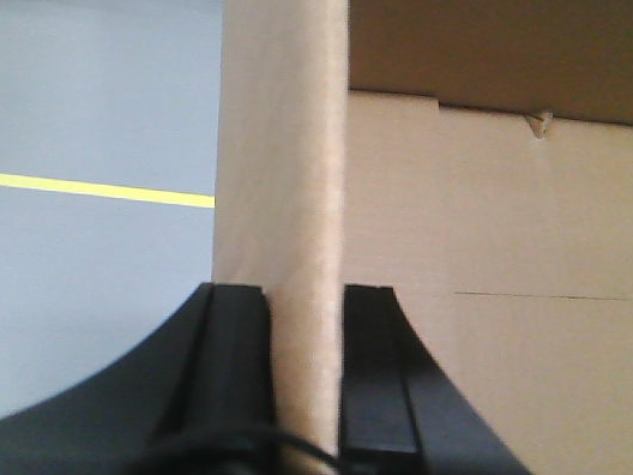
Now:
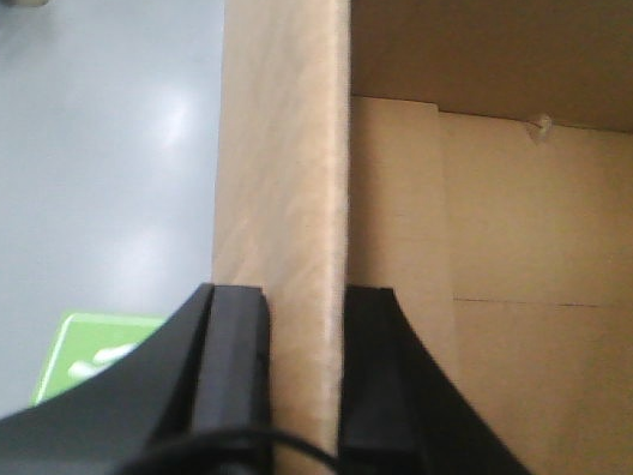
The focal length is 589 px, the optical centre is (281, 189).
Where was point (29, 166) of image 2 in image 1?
[38, 158]
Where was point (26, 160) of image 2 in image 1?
[36, 152]
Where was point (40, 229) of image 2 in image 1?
[49, 222]
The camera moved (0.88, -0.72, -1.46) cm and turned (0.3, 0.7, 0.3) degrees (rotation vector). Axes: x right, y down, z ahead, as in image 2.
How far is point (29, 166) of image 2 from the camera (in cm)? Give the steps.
In image 1: (38, 158)
Lens distortion: small
With the camera's turn undone = (38, 158) rotated by (-0.3, -0.7, -0.3) degrees = (29, 162)
Shift in y = 162 - 166 = -4 px, too small to triangulate
Depth by eye ≈ 170.8 cm
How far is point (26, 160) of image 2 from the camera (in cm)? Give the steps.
In image 1: (36, 152)
Lens distortion: small
With the camera's turn undone = (36, 152) rotated by (-0.3, -0.7, -0.3) degrees = (27, 156)
Shift in y = 156 - 160 = -4 px, too small to triangulate
Depth by eye ≈ 172.4 cm
